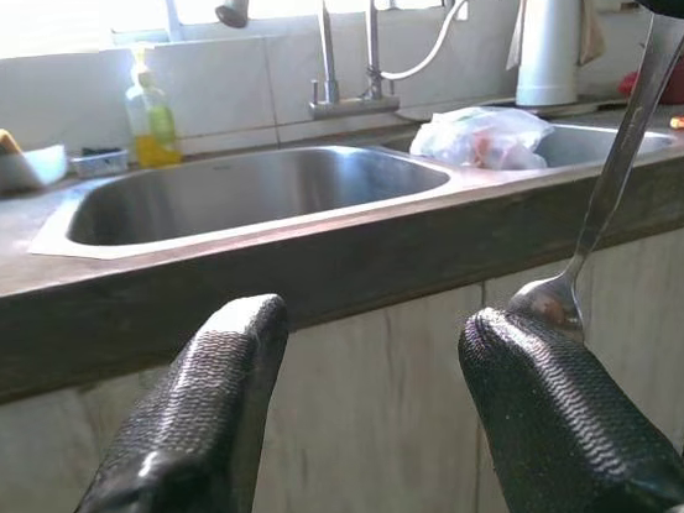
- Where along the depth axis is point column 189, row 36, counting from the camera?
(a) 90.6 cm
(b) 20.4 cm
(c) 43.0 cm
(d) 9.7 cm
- (a)
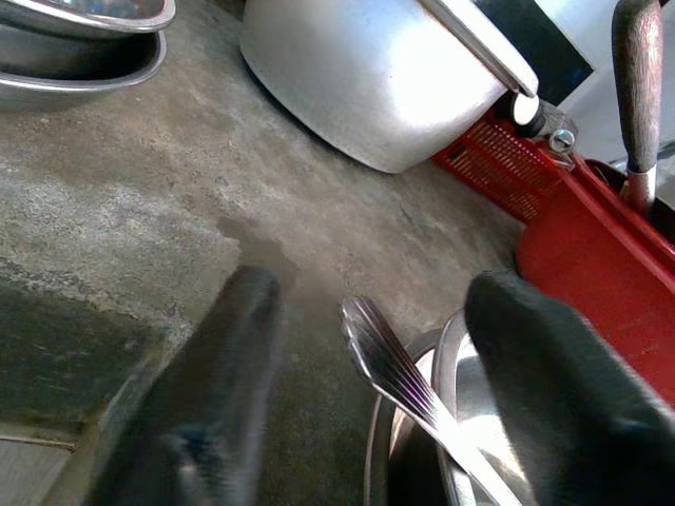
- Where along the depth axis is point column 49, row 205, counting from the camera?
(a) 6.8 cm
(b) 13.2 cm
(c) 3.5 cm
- (b)
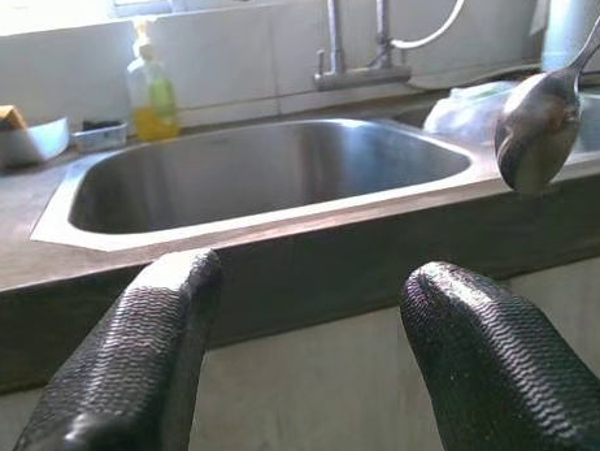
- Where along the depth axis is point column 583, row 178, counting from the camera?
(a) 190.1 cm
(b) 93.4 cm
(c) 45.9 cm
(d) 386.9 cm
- (c)
